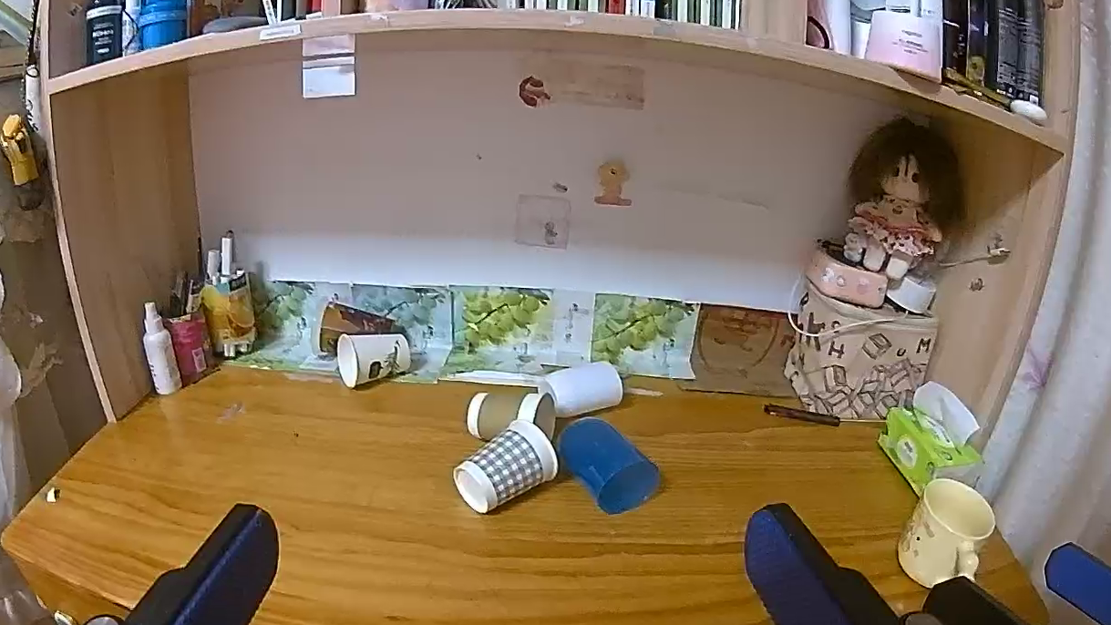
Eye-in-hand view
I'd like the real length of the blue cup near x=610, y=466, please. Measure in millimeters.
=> 114 mm
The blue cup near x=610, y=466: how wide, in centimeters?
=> 6.5 cm
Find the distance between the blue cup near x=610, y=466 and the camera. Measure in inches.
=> 20.9 in
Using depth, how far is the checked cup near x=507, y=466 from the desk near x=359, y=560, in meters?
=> 0.167 m
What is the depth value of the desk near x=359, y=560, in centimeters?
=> 47.8 cm
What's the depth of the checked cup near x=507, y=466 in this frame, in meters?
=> 0.530 m
